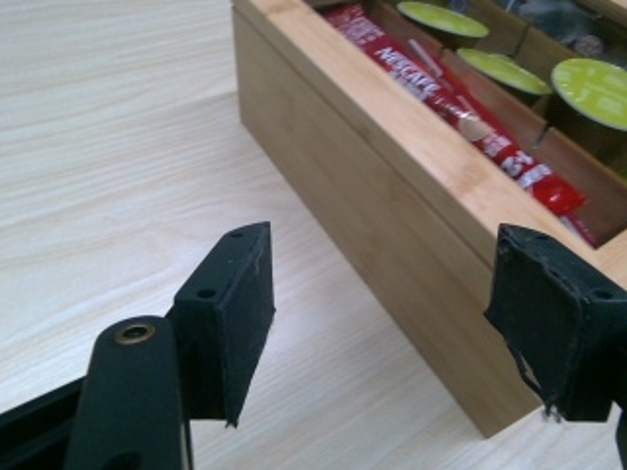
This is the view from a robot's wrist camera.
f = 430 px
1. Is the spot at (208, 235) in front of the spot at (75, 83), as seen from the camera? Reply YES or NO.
YES
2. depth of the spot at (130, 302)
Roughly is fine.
Around 0.20 meters
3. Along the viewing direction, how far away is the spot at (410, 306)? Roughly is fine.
Around 0.18 meters
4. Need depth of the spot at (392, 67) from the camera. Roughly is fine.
Around 0.19 meters
